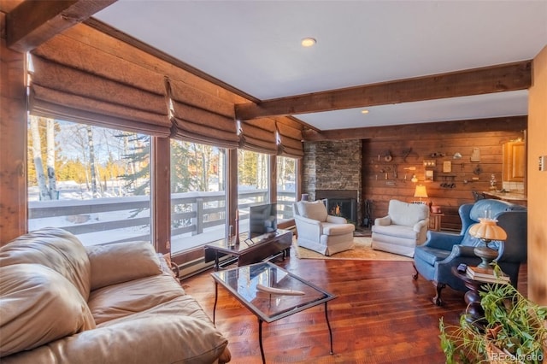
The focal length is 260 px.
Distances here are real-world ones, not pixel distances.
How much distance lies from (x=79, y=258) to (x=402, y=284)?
3.36 meters

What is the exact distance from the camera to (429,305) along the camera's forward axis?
9.00 ft

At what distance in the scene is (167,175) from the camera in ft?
10.3

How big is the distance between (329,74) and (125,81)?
2097 mm

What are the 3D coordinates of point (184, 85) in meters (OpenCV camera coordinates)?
(-1.06, -1.14, 3.14)

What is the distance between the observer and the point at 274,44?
233 cm

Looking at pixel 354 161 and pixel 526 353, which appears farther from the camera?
pixel 354 161

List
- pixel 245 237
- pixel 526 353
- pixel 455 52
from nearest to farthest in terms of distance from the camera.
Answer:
pixel 526 353 → pixel 455 52 → pixel 245 237

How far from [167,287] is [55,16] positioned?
5.95ft

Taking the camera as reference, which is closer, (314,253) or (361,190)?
(314,253)

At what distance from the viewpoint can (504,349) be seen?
1330mm

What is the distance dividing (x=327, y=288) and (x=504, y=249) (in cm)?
178

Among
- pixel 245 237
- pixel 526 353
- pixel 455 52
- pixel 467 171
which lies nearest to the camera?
pixel 526 353

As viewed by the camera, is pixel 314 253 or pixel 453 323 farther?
pixel 314 253

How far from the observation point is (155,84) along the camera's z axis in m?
2.79

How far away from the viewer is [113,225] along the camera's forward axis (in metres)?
2.74

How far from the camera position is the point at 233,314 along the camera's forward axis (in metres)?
2.51

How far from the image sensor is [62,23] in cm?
153

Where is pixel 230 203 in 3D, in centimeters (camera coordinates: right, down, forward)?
(-70, 35, 425)

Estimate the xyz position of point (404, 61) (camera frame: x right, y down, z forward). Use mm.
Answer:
(1285, -1184, 2582)

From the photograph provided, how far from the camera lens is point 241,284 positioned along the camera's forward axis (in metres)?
2.16

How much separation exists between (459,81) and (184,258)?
12.4ft

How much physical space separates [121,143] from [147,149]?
0.28 meters
